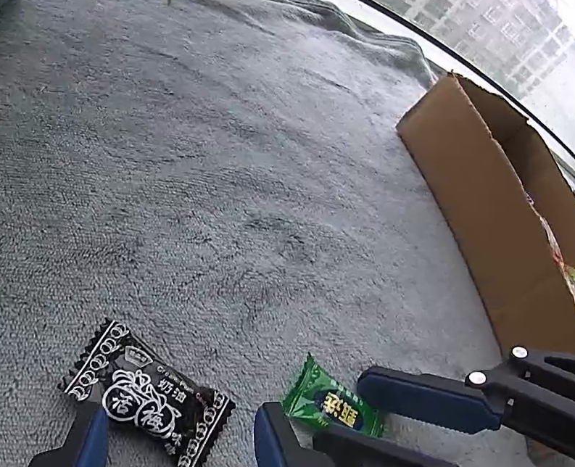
Which is further into the scene, the surface at <83, 442> or the surface at <354, 70>? Use a full sentence.
Comparing the surface at <83, 442> with the surface at <354, 70>, the object at greater depth is the surface at <354, 70>.
Find the distance between the surface at <93, 345> and the camera. [cm] Use a full sentence.
Measured from the camera, the surface at <93, 345> is 12.3 centimetres away.
If I'm looking through this camera, how far away is the surface at <281, 399>? [cm] Use a full sentence.
The camera is separated from the surface at <281, 399> by 15.4 centimetres.
How far is the surface at <23, 226> from me, looking through this camera? [cm] Use a full sentence.
The camera is separated from the surface at <23, 226> by 13.3 centimetres.
